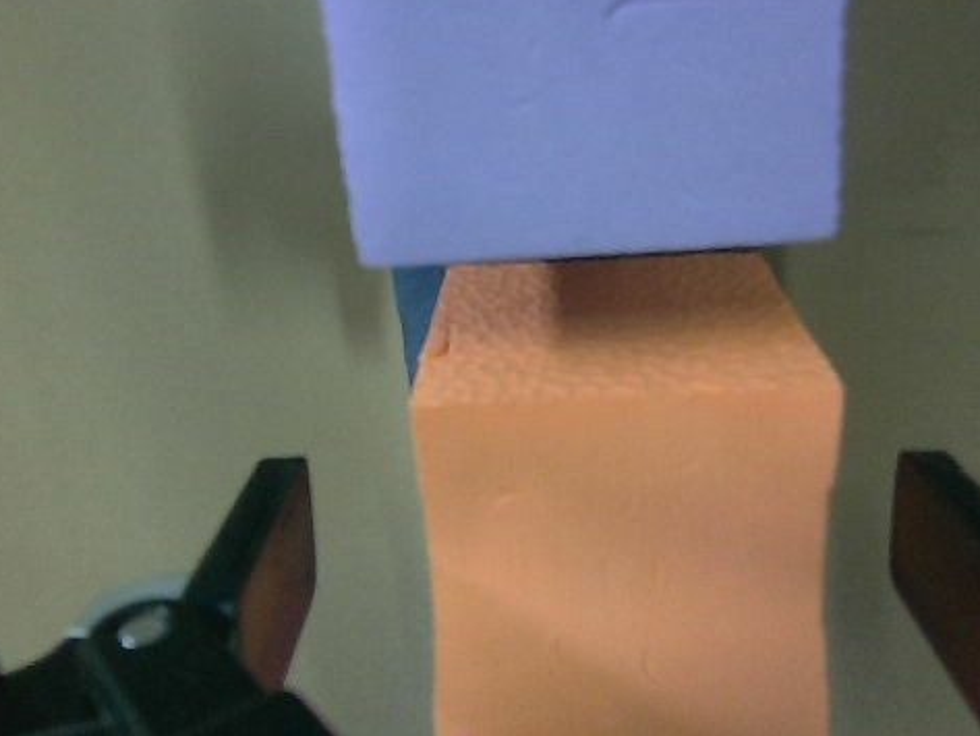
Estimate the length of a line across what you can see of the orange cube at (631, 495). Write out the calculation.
True size ≈ 5.3 cm
Edge pixels: (421, 495), (831, 495)
Apparent size = 831 - 421 = 410 px
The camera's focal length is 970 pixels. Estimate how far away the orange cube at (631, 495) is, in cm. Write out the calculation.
Depth = focal length * true size / apparent size = 970 * 5.3 / 410 = 12.5 cm
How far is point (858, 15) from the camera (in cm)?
16.9
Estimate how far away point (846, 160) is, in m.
0.177
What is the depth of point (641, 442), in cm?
12.4
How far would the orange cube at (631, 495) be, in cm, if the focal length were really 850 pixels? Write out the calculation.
Depth = focal length * true size / apparent size = 850 * 5.3 / 410 = 11.0 cm
